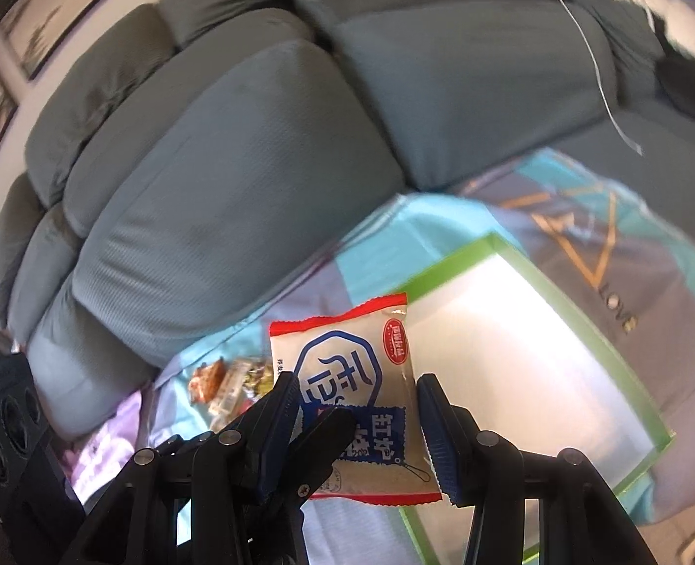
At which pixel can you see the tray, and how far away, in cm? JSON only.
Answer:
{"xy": [571, 311], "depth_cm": 20.2}

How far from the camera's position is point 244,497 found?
6.2 cm

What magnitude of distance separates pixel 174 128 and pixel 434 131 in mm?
427

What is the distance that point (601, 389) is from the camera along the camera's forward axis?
18.1 centimetres

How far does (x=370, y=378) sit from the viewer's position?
0.112m

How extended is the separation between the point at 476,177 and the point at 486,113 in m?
0.119

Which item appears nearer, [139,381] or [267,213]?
[267,213]

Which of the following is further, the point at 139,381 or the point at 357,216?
the point at 139,381

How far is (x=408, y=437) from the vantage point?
10.3 centimetres

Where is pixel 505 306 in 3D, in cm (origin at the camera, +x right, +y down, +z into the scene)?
(16.5, 2.3, 28.5)

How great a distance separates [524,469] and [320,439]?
6.9 cm

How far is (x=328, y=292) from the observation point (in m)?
0.456

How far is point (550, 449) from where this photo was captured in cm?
18.5

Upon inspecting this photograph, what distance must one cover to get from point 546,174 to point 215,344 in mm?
658

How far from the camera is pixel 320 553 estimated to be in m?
0.210

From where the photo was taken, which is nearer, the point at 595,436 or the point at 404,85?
the point at 595,436

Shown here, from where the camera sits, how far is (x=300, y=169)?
1.388 ft

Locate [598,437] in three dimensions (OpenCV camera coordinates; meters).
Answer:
(0.214, 0.128, 0.164)
